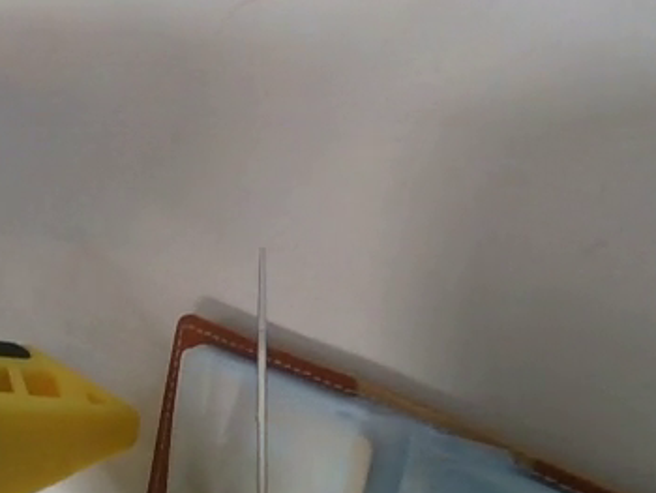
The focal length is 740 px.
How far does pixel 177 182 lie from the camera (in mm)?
213

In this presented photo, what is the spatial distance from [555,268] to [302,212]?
6.4 cm

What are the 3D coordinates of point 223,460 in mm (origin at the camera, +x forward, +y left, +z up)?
(182, 26, -54)

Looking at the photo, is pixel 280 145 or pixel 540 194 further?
pixel 280 145

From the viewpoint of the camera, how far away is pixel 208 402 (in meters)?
0.189

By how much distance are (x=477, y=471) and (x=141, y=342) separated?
11.2 centimetres

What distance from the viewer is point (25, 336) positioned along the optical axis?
25.5cm

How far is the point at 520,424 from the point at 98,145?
160 mm

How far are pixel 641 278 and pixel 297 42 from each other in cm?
10.1

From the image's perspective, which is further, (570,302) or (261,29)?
(261,29)

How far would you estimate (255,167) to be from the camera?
19.5 cm

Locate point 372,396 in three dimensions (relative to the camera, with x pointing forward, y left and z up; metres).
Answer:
(0.167, -0.010, -0.034)

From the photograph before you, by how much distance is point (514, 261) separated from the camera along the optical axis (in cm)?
15.1

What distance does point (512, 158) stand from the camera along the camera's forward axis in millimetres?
154

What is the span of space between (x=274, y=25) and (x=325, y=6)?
0.053ft

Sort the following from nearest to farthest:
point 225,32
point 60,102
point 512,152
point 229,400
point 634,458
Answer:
point 634,458 < point 512,152 < point 229,400 < point 225,32 < point 60,102

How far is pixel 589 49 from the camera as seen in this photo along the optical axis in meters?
0.147

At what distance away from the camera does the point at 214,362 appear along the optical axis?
0.190 metres

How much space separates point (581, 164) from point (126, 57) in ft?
0.488

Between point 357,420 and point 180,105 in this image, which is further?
point 180,105

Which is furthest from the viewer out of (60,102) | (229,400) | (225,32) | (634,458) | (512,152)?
(60,102)

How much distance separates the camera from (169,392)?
201mm

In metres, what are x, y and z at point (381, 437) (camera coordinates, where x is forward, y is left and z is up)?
(0.156, -0.011, -0.041)
